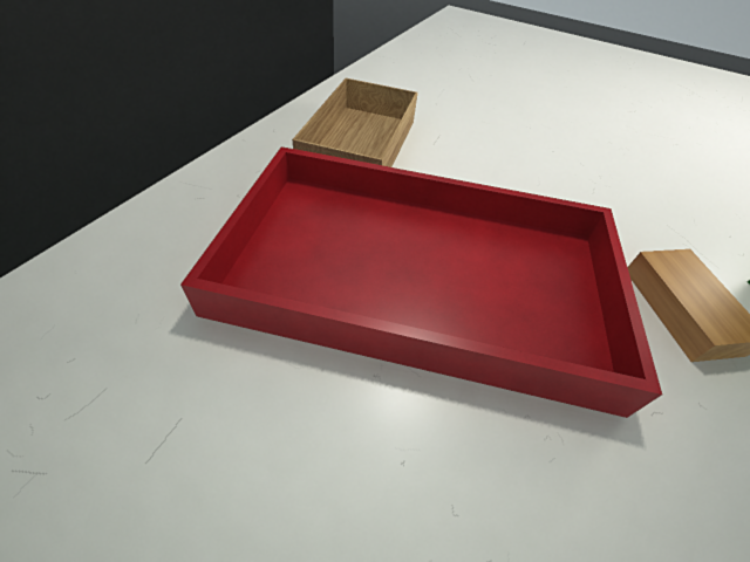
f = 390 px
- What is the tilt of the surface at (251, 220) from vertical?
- Roughly 0 deg.
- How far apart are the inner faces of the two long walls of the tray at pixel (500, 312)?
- Roughly 14.4 cm.
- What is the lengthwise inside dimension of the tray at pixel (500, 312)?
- Roughly 25.8 cm.
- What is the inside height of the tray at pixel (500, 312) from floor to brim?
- Roughly 2.6 cm.
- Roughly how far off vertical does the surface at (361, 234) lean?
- Roughly 90 deg.
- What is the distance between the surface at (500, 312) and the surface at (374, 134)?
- Roughly 24.6 cm.
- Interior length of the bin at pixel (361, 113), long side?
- Roughly 13.4 cm.
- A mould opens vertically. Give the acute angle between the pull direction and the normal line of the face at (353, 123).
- Roughly 0 deg.
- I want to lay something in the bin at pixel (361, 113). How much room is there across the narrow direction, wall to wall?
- Roughly 7.7 cm.
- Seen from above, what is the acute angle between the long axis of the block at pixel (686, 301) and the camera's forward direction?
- Roughly 12 deg.
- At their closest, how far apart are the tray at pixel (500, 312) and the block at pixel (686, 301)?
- Roughly 2.2 cm.
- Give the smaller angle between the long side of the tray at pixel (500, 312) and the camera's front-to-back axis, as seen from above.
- Roughly 82 deg.
